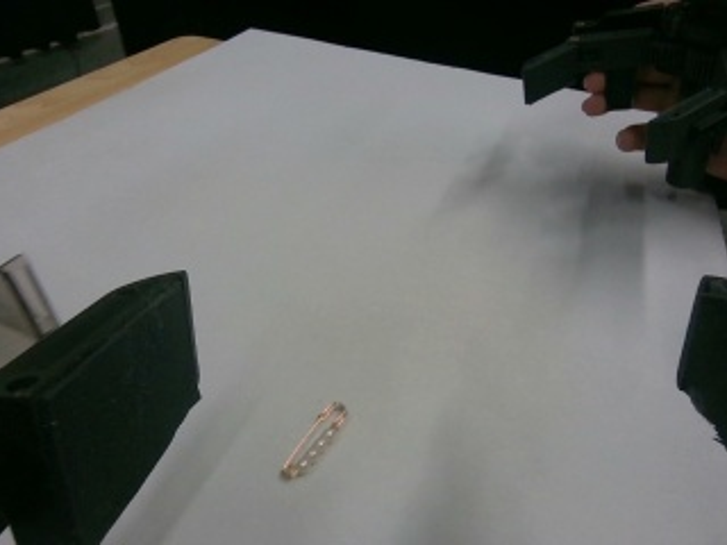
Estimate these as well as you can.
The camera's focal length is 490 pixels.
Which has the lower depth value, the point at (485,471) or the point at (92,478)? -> point at (92,478)
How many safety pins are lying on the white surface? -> There is one safety pin on the white surface.
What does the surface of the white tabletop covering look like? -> It looks plain and smooth, with no printed pattern, just some soft shadows.
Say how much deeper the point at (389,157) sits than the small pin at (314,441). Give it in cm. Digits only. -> 17.5
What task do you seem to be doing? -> You seem to be reaching toward a small safety pin on the white surface, perhaps to pick it up.
